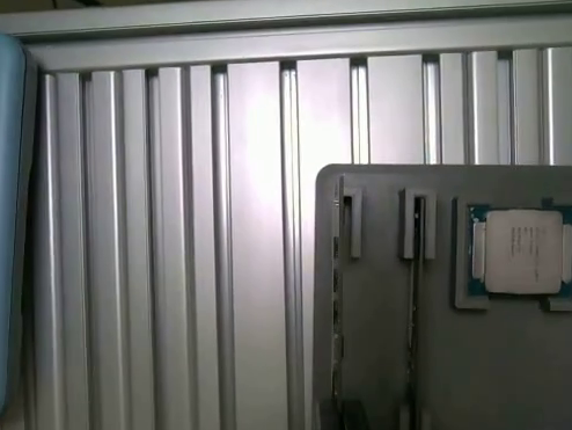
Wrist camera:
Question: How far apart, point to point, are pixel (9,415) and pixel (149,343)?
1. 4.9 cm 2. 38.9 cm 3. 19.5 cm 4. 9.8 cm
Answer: 4

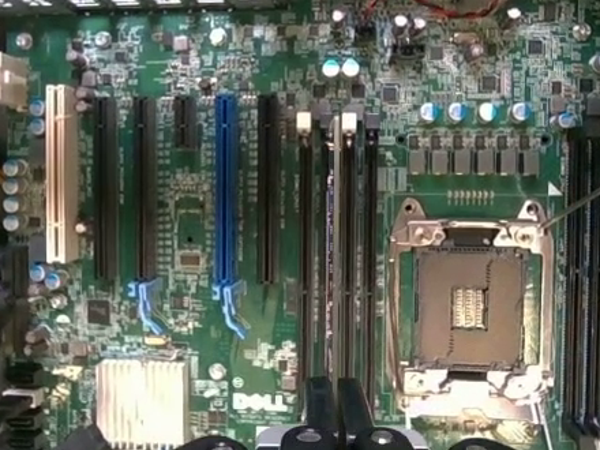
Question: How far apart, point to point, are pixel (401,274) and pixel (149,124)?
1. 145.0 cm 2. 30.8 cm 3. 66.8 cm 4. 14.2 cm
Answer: 4

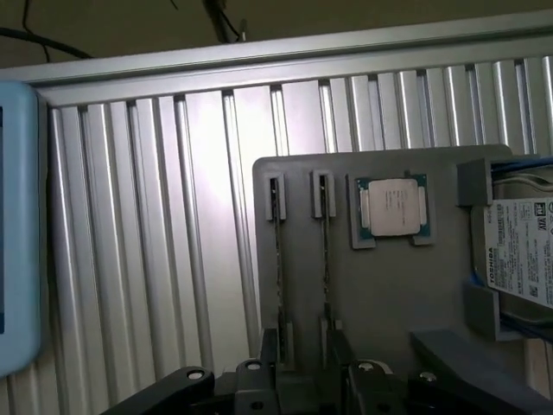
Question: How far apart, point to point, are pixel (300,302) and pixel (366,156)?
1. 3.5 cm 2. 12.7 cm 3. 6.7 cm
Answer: 2

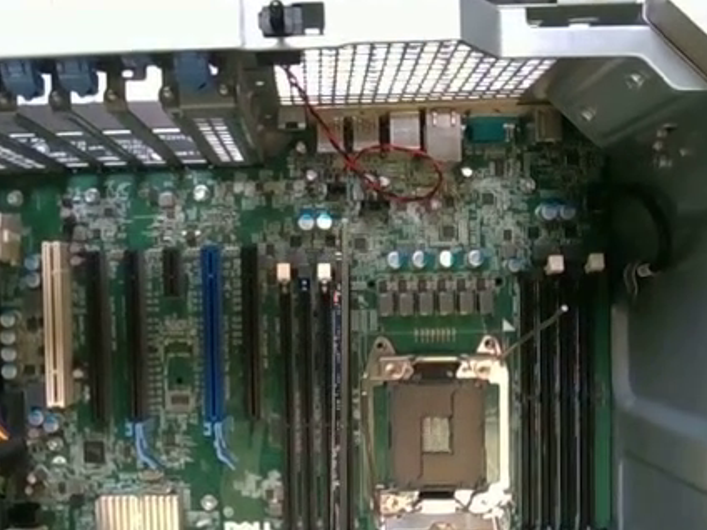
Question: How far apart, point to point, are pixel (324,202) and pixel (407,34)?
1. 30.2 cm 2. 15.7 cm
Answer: 2

